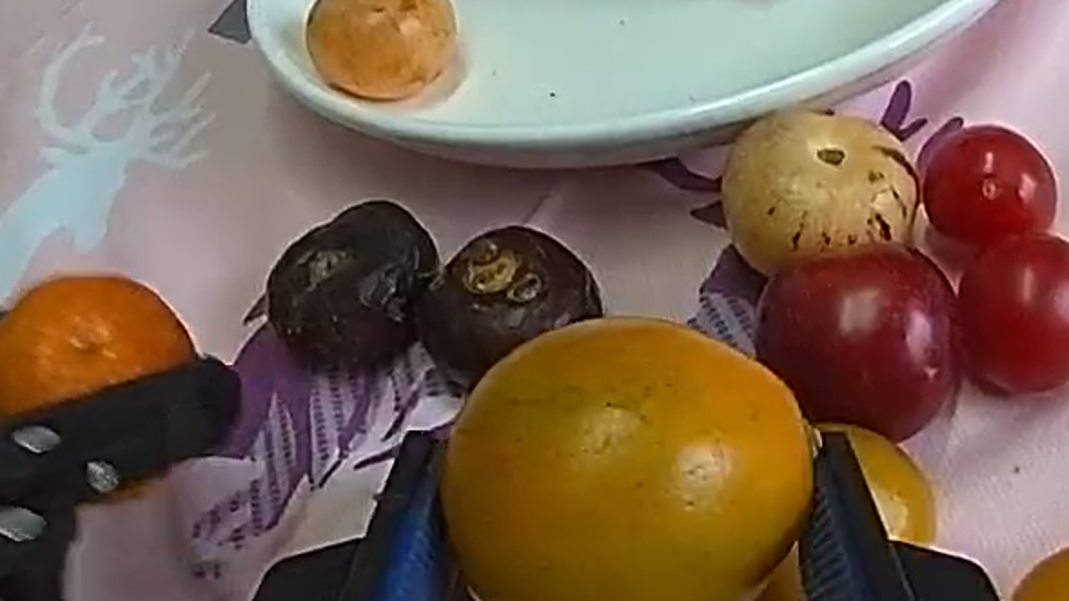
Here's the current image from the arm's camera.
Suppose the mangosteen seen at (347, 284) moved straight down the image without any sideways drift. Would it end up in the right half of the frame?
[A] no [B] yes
[A] no
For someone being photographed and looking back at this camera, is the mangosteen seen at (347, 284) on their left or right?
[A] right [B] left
[A] right
